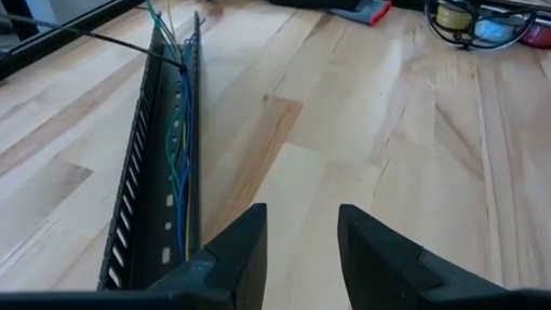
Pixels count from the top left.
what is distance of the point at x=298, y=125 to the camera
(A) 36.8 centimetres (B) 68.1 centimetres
(A)
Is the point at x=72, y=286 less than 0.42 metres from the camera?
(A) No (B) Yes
(B)
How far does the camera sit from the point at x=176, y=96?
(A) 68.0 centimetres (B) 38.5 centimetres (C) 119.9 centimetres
(B)
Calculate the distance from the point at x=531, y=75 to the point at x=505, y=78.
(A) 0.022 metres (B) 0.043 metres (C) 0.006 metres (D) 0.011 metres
(B)
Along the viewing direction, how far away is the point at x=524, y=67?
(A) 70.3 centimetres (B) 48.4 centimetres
(B)
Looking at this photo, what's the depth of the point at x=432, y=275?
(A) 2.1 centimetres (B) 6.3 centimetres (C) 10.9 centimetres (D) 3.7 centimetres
(B)
